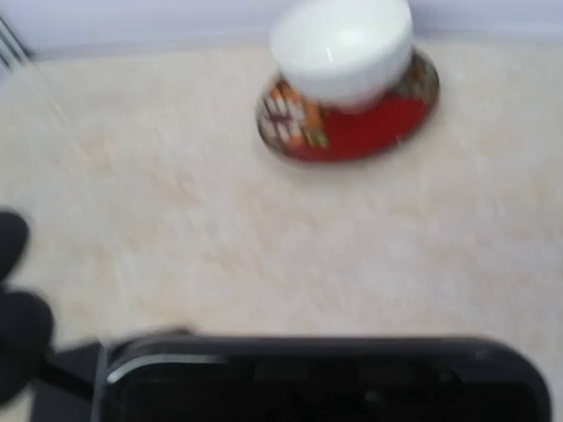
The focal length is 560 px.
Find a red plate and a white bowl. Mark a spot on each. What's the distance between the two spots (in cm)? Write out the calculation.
Red plate: pixel (306, 132), depth ≈ 47.6 cm
White bowl: pixel (343, 43), depth ≈ 48.0 cm
Offset in the image plane ≈ 8.8 cm
Depth offset = 48.0 - 47.6 = 0.4 cm
Distance = sqrt(offset in the image plane^2 + depth offset^2) = sqrt(8.8^2 + 0.4^2) = 8.8 cm
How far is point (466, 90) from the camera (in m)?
0.46
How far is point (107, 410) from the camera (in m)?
0.08
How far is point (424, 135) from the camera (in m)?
0.45
